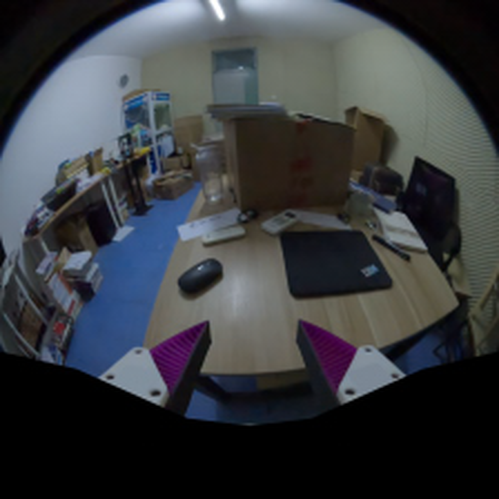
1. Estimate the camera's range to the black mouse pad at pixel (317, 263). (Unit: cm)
42.5 cm from the camera.
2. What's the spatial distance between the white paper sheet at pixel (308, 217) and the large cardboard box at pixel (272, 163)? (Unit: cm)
Close to 20.3 cm.
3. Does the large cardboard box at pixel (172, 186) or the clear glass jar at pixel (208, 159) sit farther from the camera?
The large cardboard box is more distant.
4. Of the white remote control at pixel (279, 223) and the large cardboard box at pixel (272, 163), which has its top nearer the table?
It's the white remote control.
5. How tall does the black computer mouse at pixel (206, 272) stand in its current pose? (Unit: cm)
It stands 2.9 cm high.
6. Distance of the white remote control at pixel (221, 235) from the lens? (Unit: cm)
Roughly 51.9 cm from the viewpoint.
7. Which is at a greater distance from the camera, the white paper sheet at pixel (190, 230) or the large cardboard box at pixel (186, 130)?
The large cardboard box is the farther one.
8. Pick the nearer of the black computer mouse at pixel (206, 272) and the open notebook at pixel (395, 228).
Pretty sure it's the black computer mouse.
